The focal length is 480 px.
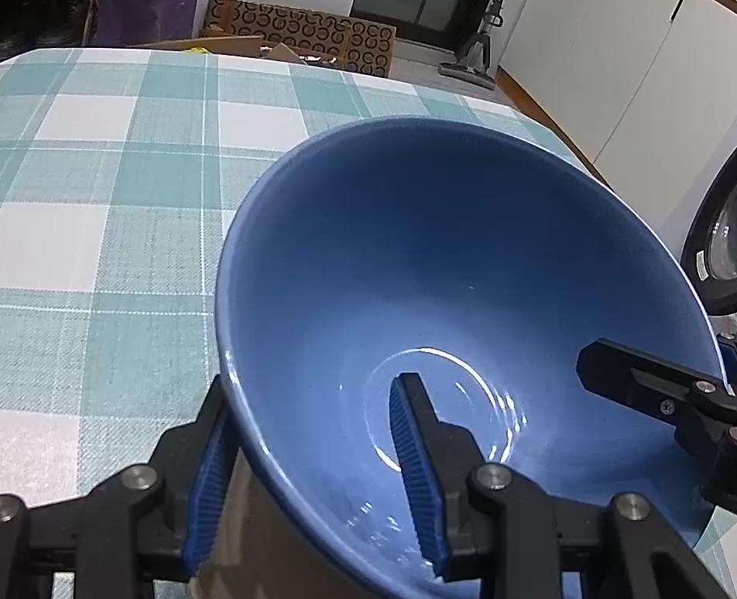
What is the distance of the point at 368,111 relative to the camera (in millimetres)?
449

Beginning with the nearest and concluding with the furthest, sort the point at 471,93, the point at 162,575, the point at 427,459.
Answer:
the point at 162,575 → the point at 427,459 → the point at 471,93

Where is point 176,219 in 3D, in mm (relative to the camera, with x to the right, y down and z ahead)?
(-119, -49, 276)

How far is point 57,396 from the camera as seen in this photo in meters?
0.181

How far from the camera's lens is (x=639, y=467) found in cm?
14.8

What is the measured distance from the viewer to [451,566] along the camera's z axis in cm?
6.9

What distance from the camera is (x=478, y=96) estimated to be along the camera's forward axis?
5.994 feet

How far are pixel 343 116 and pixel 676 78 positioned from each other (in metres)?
1.300

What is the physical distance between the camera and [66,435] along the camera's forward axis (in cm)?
17.2

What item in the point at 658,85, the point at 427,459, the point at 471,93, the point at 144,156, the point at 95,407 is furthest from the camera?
the point at 471,93

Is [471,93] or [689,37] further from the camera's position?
[471,93]

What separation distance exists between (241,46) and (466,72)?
51.99 inches

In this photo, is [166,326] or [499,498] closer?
[499,498]

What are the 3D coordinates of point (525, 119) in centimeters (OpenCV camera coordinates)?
(21.4, -23.5, 57.9)

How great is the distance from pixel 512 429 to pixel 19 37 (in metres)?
1.085

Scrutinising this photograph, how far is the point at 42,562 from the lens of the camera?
0.194 feet

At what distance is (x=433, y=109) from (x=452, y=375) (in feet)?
1.287

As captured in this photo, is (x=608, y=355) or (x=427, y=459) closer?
(x=427, y=459)

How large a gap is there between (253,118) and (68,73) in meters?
0.197

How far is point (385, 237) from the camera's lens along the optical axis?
18.6cm

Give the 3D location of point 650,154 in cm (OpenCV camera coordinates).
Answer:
(90.7, -43.3, 126.3)

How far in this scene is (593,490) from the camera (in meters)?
0.155

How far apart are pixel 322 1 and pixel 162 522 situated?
1248mm
